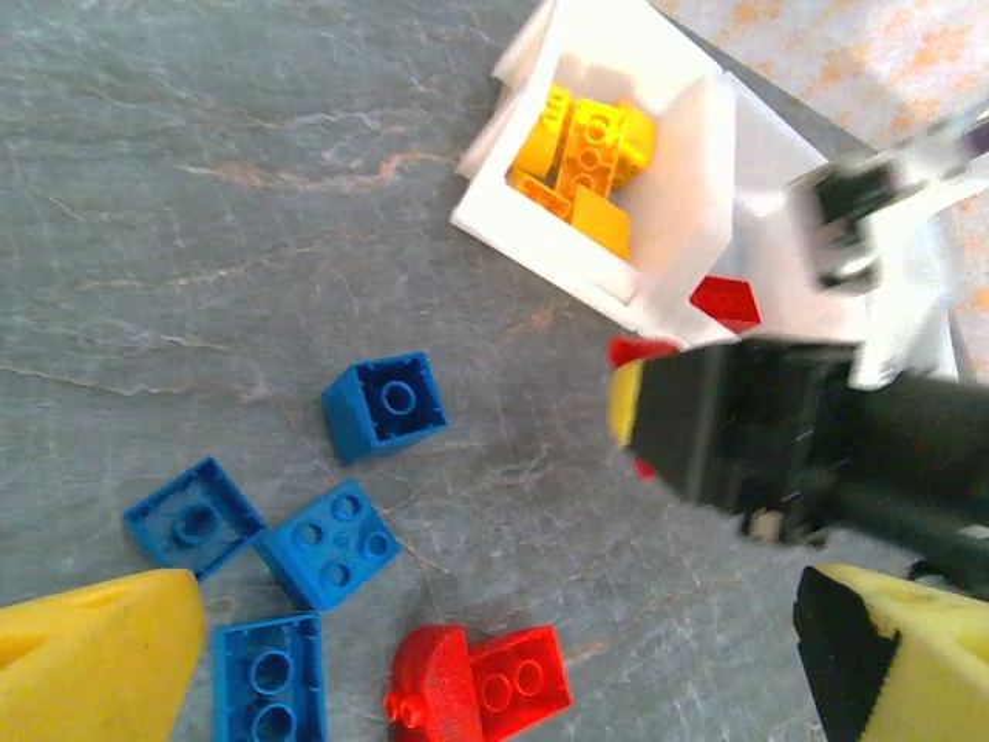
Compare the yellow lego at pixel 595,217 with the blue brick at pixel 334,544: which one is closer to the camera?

For the yellow lego at pixel 595,217 versus the blue brick at pixel 334,544, closer to the camera is the blue brick.

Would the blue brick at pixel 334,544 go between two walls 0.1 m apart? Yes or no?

Yes

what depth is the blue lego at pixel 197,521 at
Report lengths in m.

The range from the camera to the blue lego at pixel 197,521 is 0.20 m.

